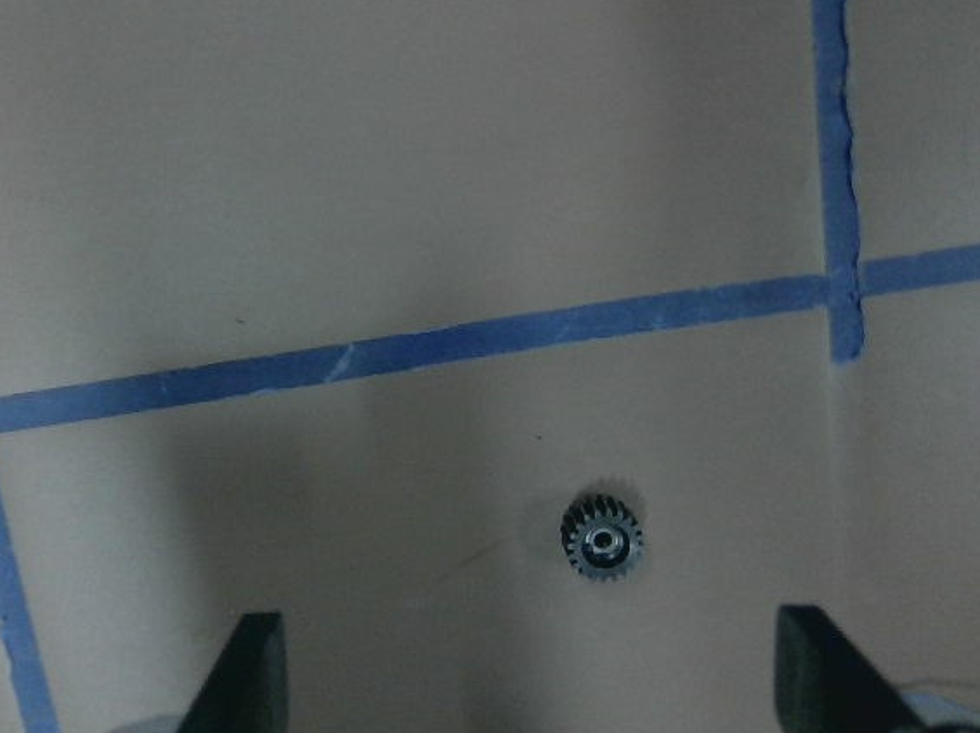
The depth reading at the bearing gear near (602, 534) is 22.9 cm.
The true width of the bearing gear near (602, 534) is 2.1 cm.
